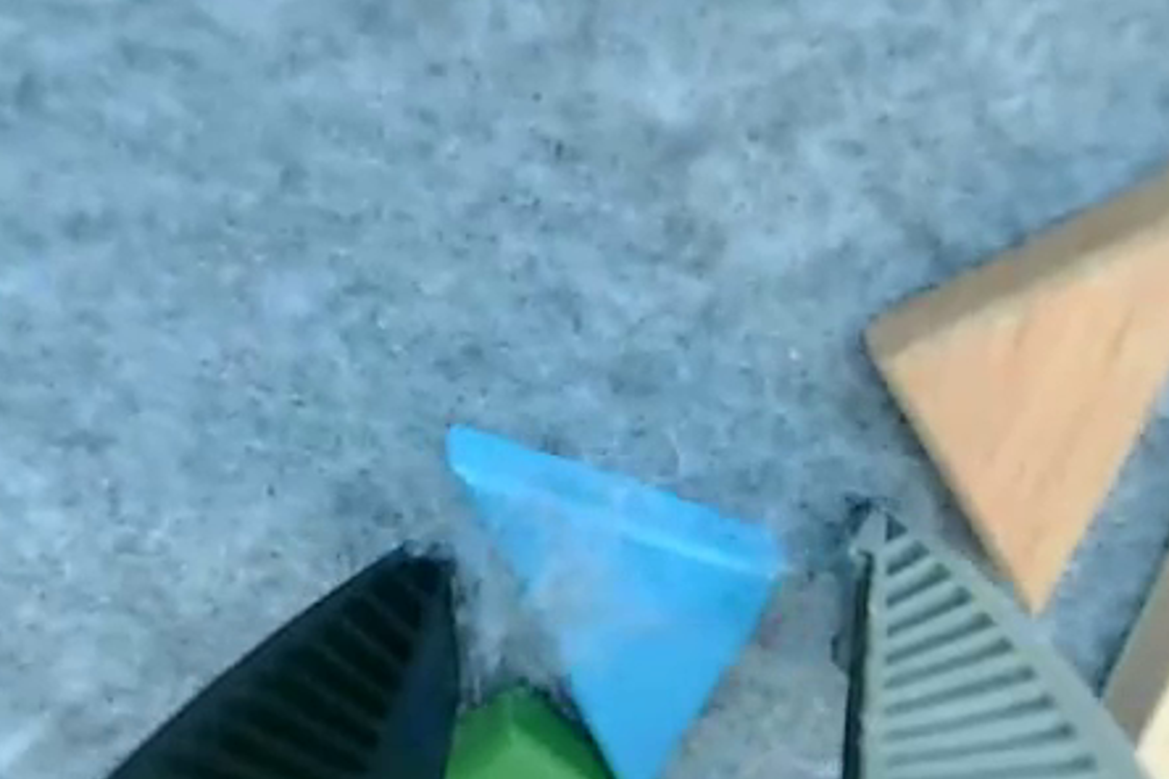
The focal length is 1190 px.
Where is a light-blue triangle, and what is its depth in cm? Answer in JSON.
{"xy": [651, 582], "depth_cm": 11.7}
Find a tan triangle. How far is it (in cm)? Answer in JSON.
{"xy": [1028, 369], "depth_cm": 10.0}
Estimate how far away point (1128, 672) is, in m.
0.123
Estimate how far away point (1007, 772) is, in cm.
8.6
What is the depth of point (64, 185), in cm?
10.2
